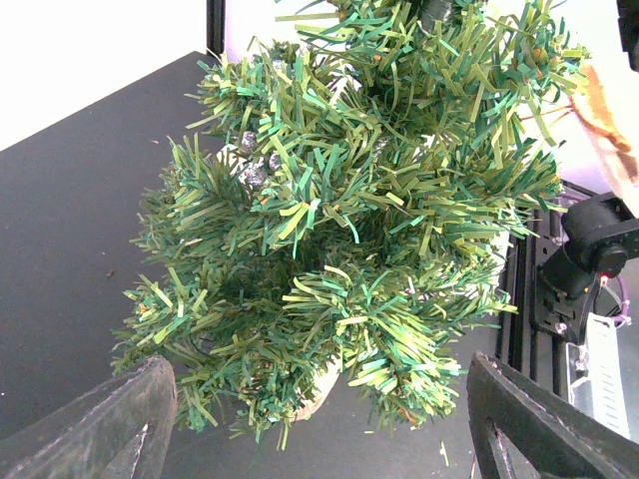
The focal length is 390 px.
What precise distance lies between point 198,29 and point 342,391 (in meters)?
0.79

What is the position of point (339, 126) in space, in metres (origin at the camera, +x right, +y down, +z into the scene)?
(0.007, -0.042, 0.142)

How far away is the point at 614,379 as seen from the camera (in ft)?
1.61

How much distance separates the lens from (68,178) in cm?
52.9

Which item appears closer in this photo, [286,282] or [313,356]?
[313,356]

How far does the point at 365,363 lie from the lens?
0.15m

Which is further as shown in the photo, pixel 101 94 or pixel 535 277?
pixel 101 94

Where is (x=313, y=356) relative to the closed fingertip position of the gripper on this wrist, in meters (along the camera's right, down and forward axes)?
(-0.004, 0.012, 0.058)

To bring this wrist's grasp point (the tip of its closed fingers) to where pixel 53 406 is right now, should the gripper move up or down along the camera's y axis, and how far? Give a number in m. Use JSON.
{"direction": "down", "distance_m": 0.115}

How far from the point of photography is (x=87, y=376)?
14.62 inches

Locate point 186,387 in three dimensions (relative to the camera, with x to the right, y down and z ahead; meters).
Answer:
(-0.063, 0.068, 0.184)

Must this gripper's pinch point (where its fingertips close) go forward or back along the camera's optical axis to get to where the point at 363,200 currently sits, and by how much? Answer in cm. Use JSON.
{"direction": "forward", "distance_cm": 4.4}

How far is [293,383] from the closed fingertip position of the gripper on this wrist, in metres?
0.09

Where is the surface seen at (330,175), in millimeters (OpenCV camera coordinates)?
(4, -23, 136)

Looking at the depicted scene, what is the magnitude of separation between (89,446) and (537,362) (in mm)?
537

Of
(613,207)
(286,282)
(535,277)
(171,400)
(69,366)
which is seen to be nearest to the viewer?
(171,400)

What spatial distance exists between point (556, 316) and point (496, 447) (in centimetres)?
53.6

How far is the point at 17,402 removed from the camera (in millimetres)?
346

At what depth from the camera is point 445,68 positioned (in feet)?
0.43

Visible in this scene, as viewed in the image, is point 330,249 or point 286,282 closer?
point 330,249

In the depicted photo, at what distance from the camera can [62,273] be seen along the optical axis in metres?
0.43

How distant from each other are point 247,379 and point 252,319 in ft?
0.20

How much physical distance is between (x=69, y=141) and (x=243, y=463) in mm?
515

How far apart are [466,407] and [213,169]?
1.290 feet

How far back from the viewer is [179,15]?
75.2cm

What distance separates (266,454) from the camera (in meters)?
0.36

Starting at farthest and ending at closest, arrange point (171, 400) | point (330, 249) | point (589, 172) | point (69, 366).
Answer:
point (589, 172), point (69, 366), point (330, 249), point (171, 400)
